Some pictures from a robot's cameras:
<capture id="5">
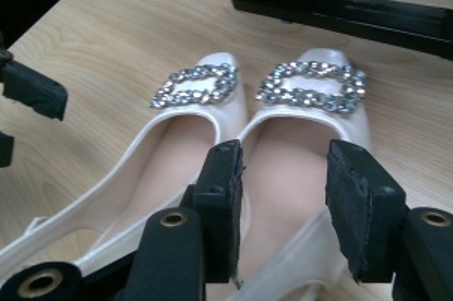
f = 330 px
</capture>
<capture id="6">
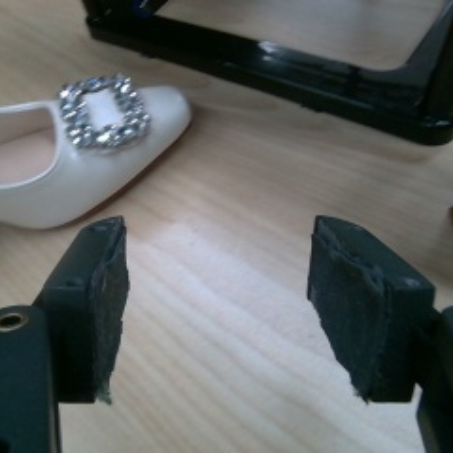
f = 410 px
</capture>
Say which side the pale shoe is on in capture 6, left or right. left
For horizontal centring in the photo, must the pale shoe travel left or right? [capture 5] left
